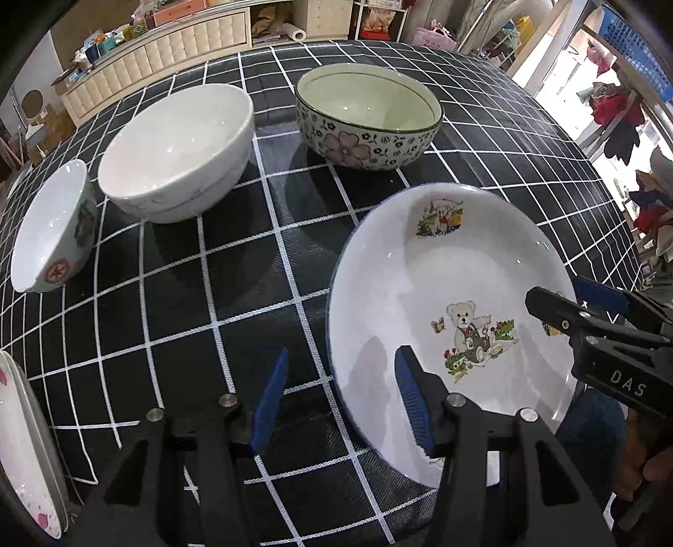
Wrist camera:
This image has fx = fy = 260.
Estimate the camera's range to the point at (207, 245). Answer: About 148 mm.
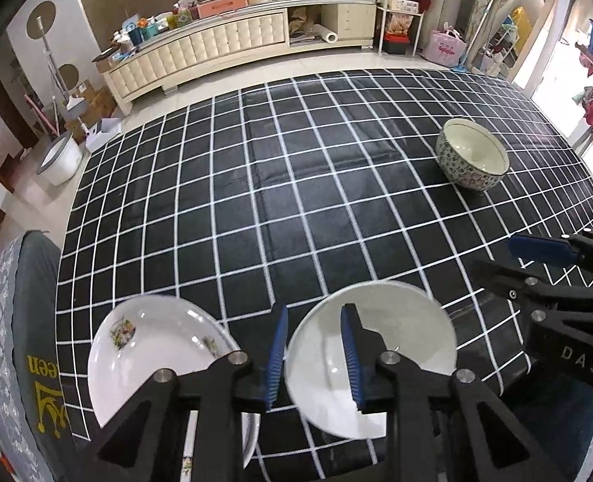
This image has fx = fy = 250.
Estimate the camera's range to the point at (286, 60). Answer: About 1256 mm.
